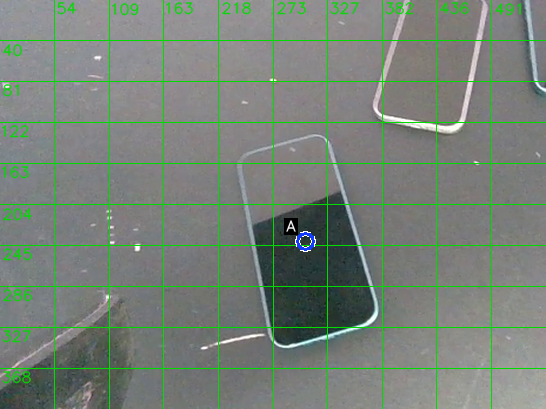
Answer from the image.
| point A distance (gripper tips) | 23.0 centimetres. |
